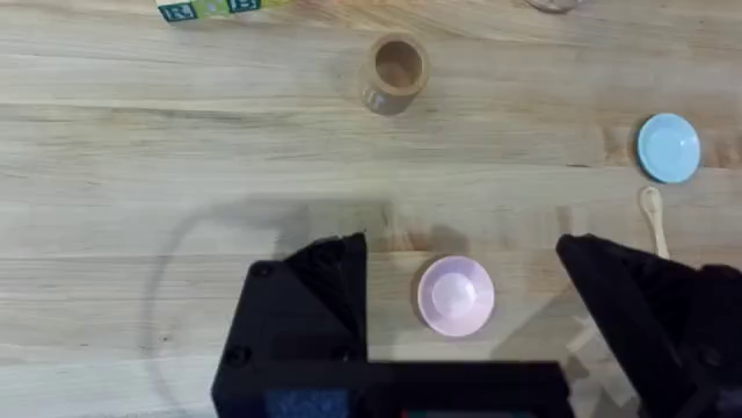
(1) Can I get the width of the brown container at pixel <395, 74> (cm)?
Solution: 6.0cm.
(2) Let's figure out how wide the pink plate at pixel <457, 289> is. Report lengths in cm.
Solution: 7.9cm.
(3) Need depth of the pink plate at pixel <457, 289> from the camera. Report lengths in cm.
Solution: 42.8cm.
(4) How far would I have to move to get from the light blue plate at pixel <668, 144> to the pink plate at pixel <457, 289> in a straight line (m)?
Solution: 0.300m.
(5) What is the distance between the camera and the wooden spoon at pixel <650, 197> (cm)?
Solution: 47.6cm.
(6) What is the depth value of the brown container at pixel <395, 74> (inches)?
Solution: 16.6in.
